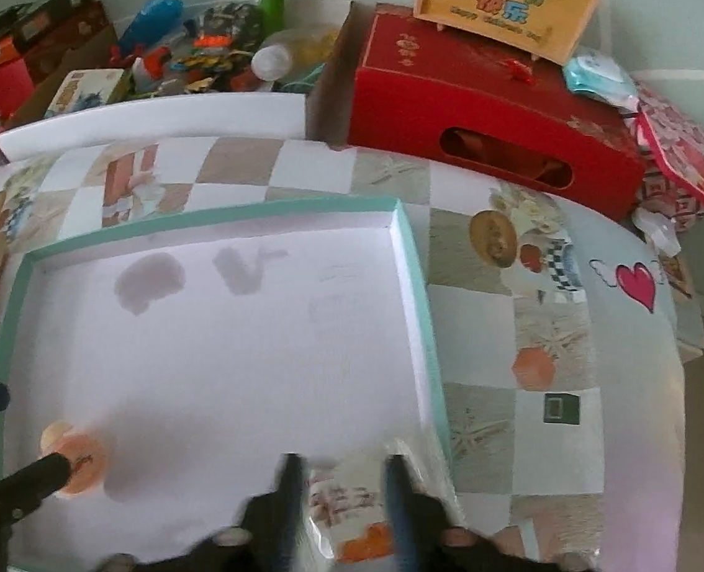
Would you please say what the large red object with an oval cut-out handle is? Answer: A red cardboard box
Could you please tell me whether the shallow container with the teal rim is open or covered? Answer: Open
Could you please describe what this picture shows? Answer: A gripper is positioned over a shallow white box with a teal rim on a patterned table covering, with a clear packet and a small orange item in the box and assorted household things behind it.
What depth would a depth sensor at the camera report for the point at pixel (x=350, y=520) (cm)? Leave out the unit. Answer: 16.7
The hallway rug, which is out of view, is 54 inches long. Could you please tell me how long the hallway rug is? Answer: 54 inches
